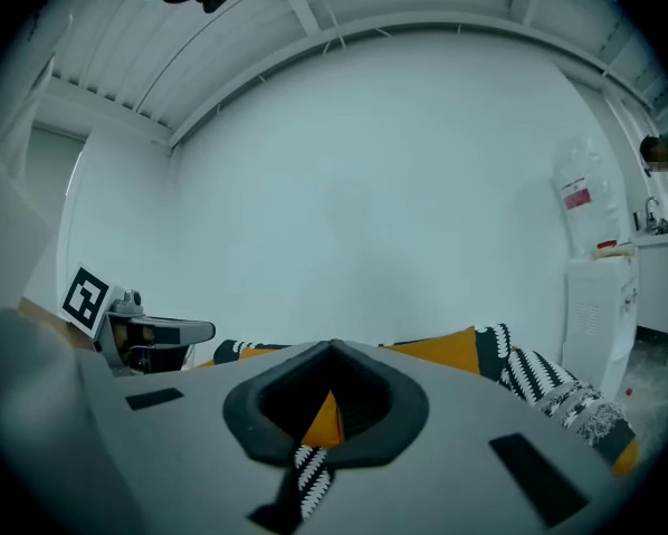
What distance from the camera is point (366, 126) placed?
0.70m

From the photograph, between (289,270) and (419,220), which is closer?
(419,220)

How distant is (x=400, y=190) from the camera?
26.28 inches

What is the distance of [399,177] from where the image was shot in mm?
667

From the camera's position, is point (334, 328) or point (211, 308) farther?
point (211, 308)

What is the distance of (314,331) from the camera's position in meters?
0.79

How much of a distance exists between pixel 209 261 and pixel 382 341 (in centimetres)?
119.8

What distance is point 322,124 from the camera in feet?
2.56

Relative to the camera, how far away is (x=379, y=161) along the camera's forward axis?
69.2 cm

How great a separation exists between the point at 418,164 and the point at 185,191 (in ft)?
6.23

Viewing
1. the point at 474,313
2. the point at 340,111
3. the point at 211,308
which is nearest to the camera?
the point at 474,313

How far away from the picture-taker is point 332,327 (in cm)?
76.3

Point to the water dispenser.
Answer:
[599,299]

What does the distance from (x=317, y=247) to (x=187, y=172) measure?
5.586ft

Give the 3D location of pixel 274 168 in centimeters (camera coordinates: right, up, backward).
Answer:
(-35.6, 58.7, -87.3)

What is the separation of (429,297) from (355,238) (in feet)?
1.32

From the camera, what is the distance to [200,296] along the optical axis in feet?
3.52

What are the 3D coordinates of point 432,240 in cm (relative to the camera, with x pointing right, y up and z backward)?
(40.9, 10.7, -63.3)
